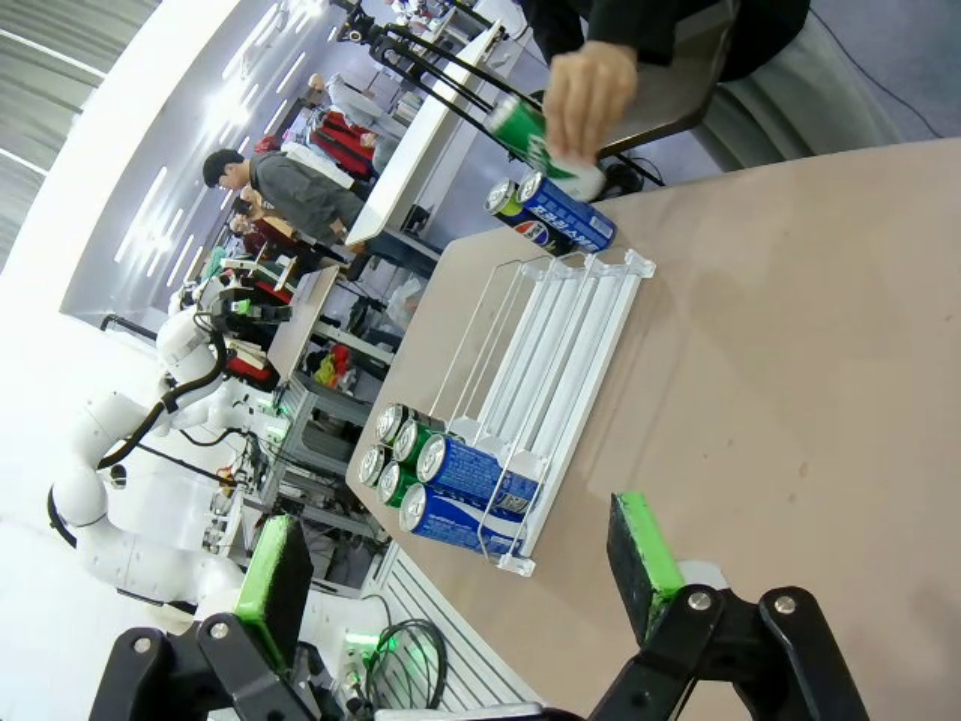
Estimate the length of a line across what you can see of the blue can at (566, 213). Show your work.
Actual size ≈ 14.0 cm
Edge pixels: (521, 182), (610, 244)
Size in the image = √((610 − 521)² + (244 − 182)²) = 108 px
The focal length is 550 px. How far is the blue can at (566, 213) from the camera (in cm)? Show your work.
Distance = focal length × actual size ÷ size in the image = 550 × 14.0 ÷ 108 = 71.3 cm
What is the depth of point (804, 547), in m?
0.331
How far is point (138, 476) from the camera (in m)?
2.457
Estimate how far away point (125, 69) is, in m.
3.091
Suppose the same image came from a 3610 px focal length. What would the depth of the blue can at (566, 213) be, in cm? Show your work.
Distance = focal length × actual size ÷ size in the image = 3610 × 14.0 ÷ 108 = 468.0 cm
